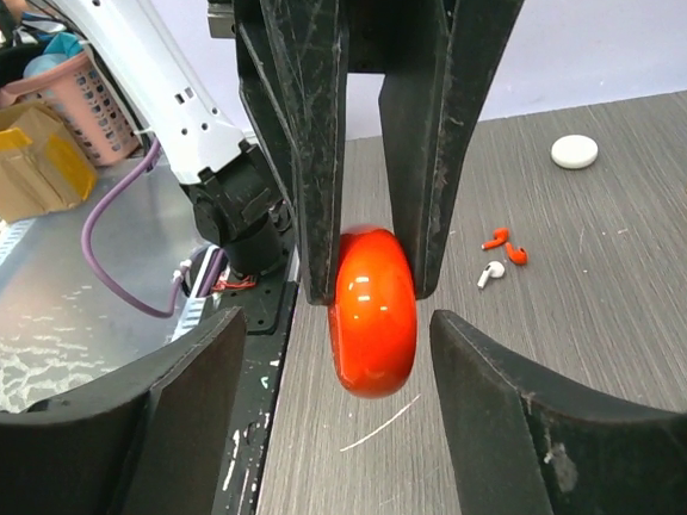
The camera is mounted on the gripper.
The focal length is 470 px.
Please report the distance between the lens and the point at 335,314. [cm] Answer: 12 centimetres, roughly.
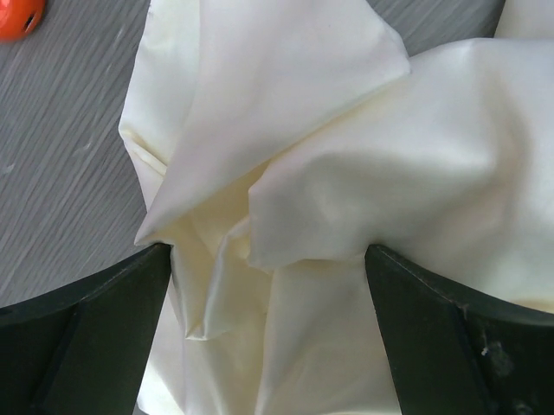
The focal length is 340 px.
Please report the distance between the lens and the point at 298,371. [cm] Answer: 14 centimetres, roughly.
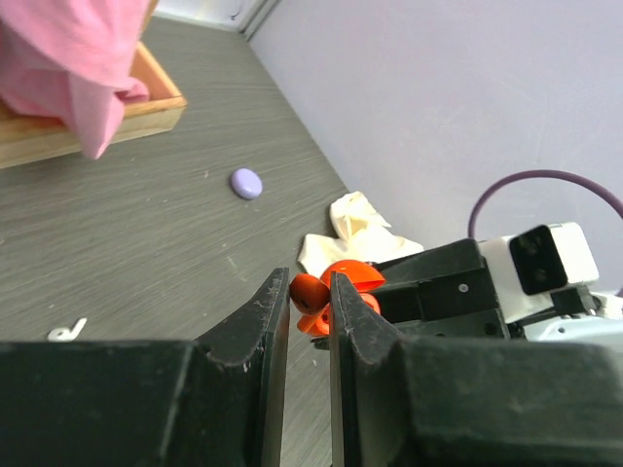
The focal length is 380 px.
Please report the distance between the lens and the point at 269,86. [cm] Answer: 79 centimetres, roughly.
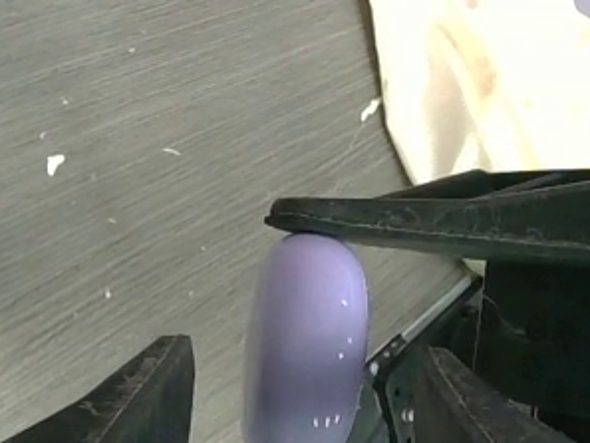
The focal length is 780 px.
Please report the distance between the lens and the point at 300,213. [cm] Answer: 16 centimetres, roughly.
